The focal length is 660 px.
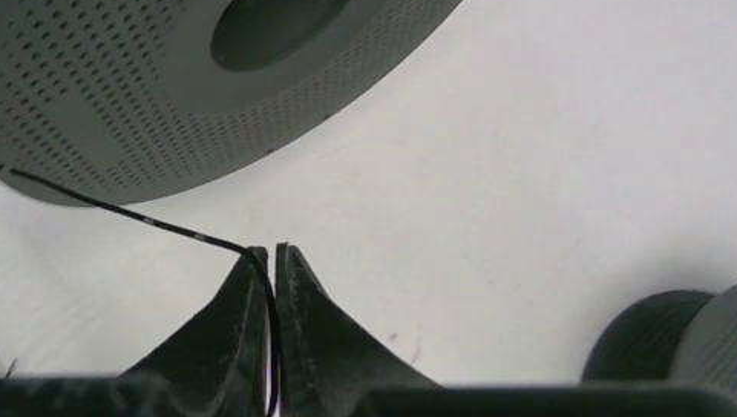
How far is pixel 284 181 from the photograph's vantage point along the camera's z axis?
0.36 metres

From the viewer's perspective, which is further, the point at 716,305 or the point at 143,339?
the point at 716,305

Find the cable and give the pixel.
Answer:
(103, 206)

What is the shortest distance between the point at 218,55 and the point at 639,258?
338 mm

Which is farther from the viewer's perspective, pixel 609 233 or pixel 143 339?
pixel 609 233

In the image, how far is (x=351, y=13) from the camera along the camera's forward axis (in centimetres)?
22.1

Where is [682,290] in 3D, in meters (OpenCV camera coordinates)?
(0.197, 0.051, 0.453)

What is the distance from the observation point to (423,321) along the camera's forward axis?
14.77 inches

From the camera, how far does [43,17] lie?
134 mm

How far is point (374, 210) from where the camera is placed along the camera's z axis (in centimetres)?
38.0

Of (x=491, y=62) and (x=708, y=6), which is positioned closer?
(x=491, y=62)

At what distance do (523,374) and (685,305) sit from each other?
4.85 inches

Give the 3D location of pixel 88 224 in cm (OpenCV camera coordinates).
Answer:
(-14.0, 0.8, 31.5)

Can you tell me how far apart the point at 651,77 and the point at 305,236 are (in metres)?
0.29

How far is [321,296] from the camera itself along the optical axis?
0.360 feet

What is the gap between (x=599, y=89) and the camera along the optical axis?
471 millimetres

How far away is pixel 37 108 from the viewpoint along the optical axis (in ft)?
0.53

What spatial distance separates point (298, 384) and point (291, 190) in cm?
29.2
